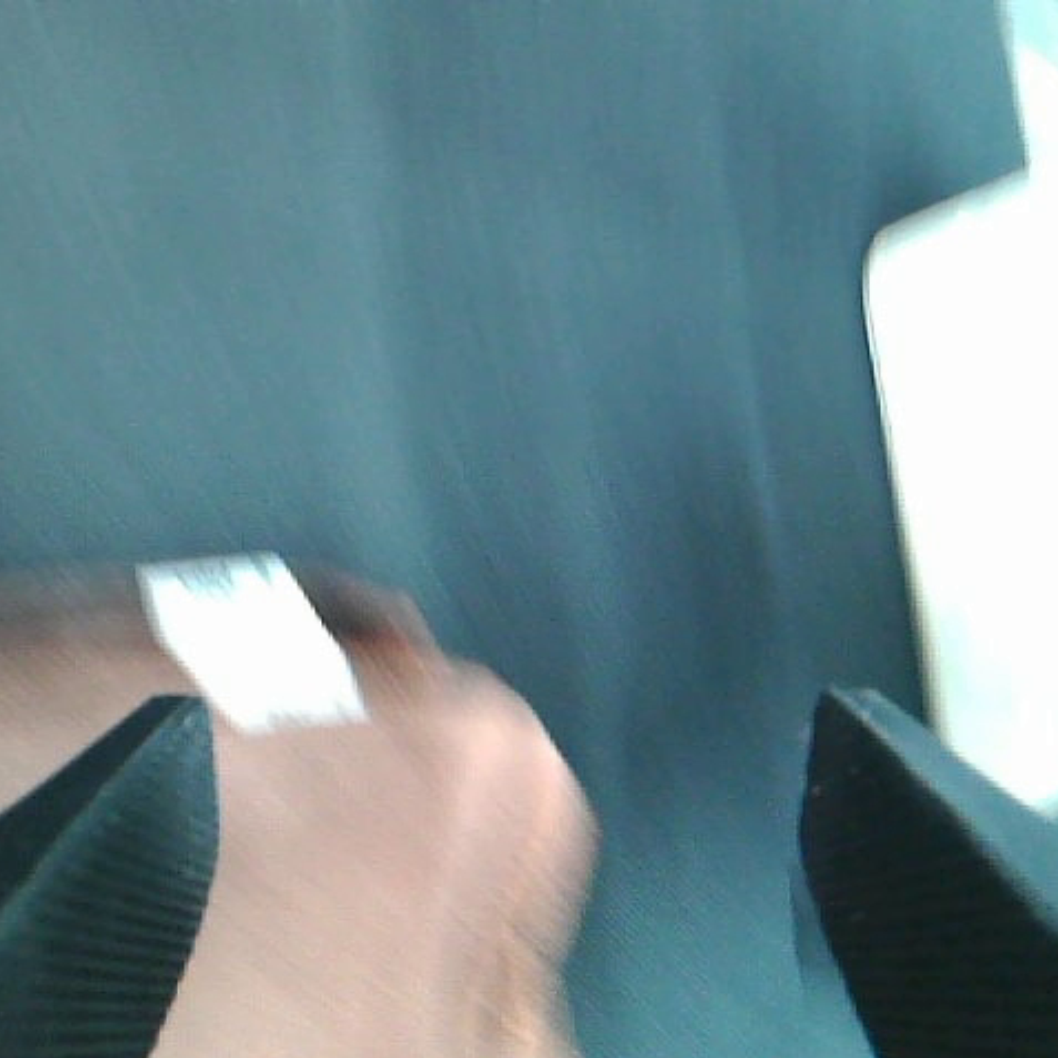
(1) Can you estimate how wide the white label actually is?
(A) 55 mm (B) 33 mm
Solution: B
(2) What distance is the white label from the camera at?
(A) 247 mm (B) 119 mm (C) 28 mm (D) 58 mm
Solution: A
